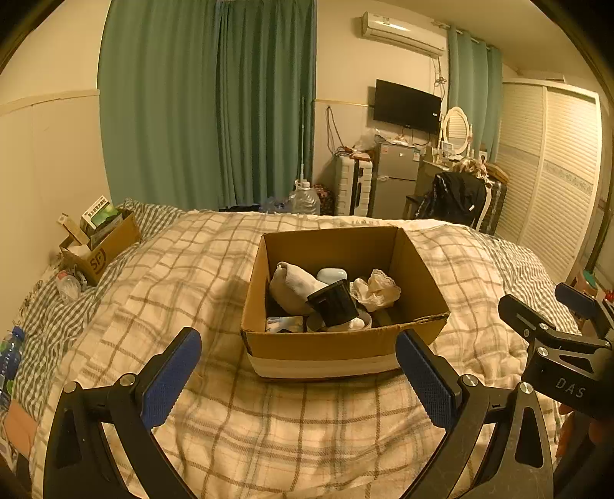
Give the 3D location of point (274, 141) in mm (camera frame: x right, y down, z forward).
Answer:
(-230, -1174, 2061)

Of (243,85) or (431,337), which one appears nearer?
(431,337)

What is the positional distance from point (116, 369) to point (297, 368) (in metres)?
0.229

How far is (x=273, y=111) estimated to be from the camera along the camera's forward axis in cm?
190.1

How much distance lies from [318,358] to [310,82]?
2329 millimetres

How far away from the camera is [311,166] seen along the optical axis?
86.27 inches

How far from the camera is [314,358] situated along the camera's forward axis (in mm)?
224

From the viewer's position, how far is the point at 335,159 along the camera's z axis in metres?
2.052

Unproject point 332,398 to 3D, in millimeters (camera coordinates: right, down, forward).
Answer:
(41, 165, 251)

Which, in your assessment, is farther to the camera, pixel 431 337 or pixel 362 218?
pixel 362 218

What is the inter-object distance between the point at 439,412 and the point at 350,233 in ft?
1.009

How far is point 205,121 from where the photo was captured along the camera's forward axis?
1.649m

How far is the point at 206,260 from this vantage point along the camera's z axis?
418mm

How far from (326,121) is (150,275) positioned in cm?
216.3

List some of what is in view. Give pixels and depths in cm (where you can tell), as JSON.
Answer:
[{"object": "water jug", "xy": [305, 198]}, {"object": "white sock-like cloth", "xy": [293, 287], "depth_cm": 31.3}, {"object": "smaller cardboard box", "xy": [101, 245], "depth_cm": 41.3}, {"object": "black cup", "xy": [333, 303], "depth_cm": 28.0}, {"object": "open cardboard box", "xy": [345, 347], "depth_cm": 21.2}, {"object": "pale blue case", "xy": [332, 274], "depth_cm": 36.7}]

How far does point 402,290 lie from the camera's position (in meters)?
0.333

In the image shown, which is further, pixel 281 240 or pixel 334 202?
pixel 334 202

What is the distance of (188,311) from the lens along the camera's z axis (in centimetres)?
32.0
